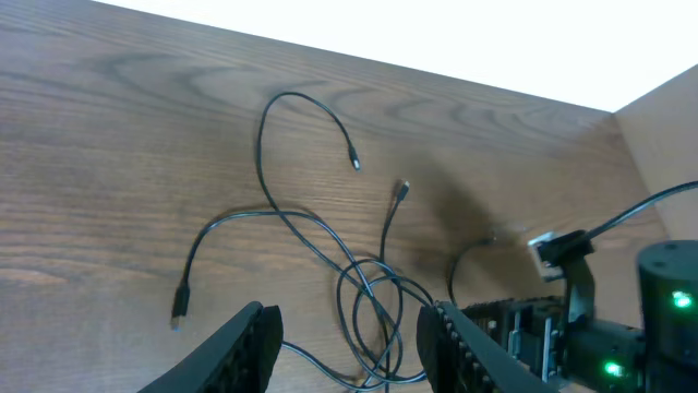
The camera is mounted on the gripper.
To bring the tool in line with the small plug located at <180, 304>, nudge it left.
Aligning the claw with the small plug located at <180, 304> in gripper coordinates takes 6.8 inches to the left and 7.1 inches down.
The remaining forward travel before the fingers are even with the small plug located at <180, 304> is 7.9 inches.
